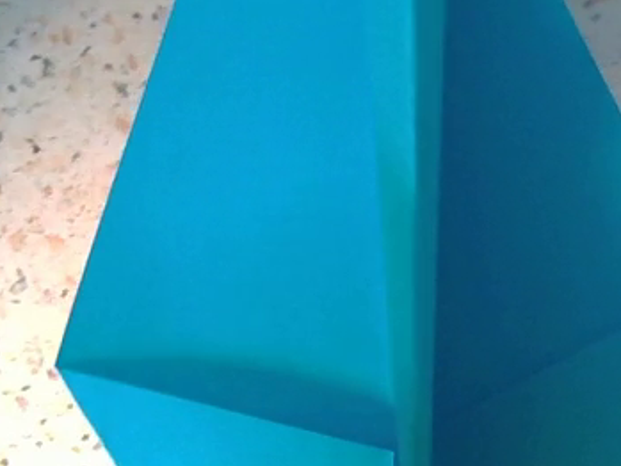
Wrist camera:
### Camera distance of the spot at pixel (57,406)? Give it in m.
I'd say 0.146 m.

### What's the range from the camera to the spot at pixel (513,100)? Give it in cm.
I'd say 9.4 cm.

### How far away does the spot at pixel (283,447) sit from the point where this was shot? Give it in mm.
About 89 mm from the camera.

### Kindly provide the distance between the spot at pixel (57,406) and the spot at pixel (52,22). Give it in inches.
Best guess: 3.0 in.

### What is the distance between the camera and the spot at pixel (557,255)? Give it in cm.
I'd say 9.1 cm.

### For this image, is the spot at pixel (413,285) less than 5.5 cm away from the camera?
nope

